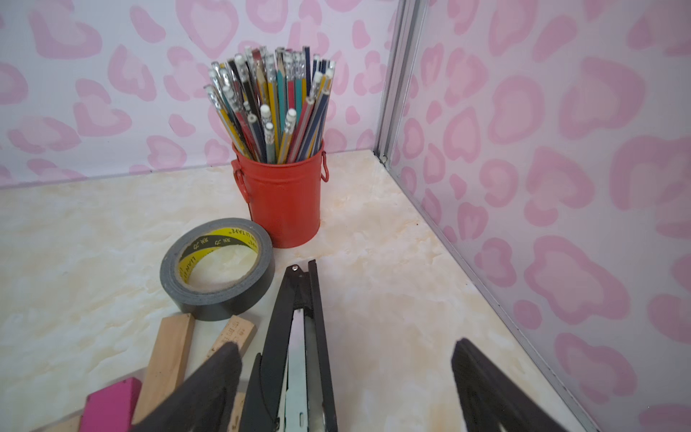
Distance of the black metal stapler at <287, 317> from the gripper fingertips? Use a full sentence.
The black metal stapler at <287, 317> is located 0.143 metres from the end effector's fingertips.
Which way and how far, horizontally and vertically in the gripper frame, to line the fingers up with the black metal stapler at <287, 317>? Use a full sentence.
Aligning the claw with the black metal stapler at <287, 317> in the gripper frame takes 0.052 metres to the left and 0.090 metres down.
